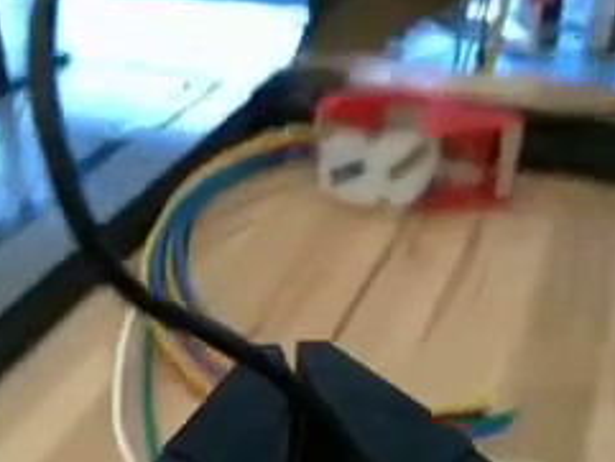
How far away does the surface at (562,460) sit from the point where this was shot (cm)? 37.9cm
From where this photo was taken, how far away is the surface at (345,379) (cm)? 8.9cm
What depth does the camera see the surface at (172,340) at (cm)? 42.7cm
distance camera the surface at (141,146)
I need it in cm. 261.6cm
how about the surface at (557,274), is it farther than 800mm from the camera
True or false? False
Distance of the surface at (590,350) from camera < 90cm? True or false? True
